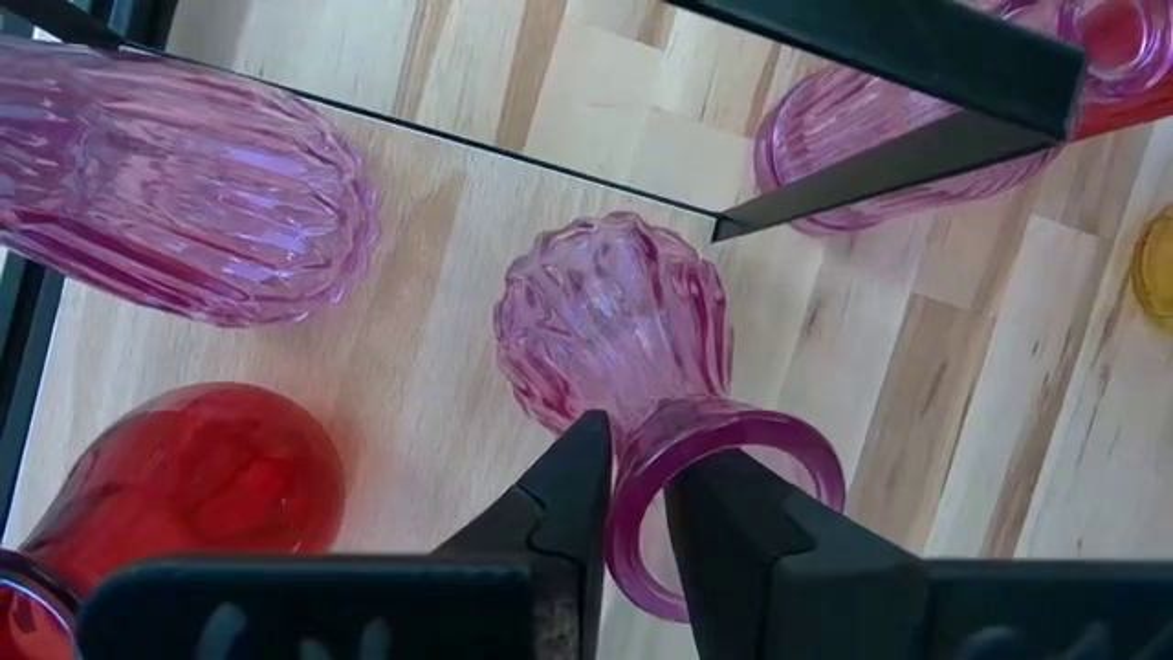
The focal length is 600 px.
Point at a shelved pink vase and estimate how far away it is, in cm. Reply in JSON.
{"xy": [189, 195], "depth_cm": 12.1}
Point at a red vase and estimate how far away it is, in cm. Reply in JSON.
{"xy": [209, 475], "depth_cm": 14.1}
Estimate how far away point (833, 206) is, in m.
0.13
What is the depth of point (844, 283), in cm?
25.6
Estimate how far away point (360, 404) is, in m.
0.19
